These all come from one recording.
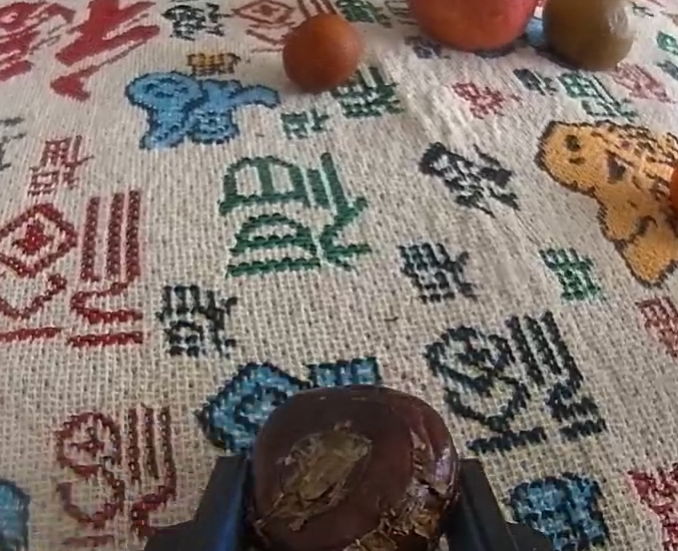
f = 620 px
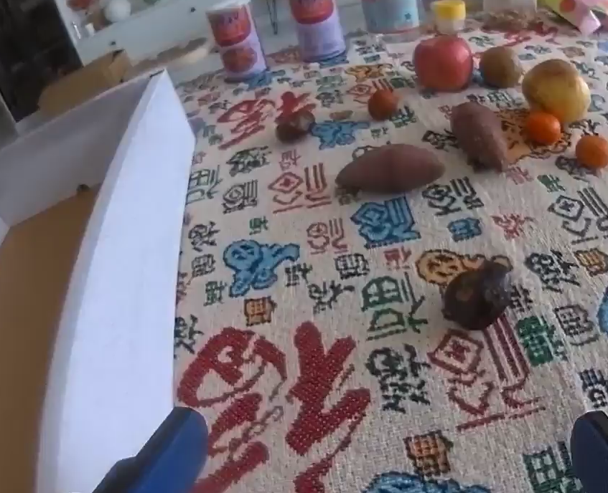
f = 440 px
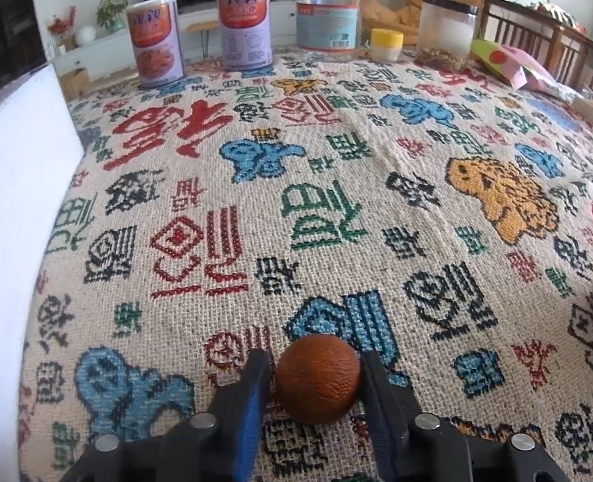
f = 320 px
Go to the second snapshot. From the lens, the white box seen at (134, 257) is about 11 inches away.
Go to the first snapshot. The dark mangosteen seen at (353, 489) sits 4 inches from the camera.
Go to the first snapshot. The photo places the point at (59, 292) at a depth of 6 inches.
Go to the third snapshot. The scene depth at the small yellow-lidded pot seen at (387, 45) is 15 inches.
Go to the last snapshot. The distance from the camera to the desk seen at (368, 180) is 8 inches.
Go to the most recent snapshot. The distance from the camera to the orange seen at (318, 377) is 4 inches.
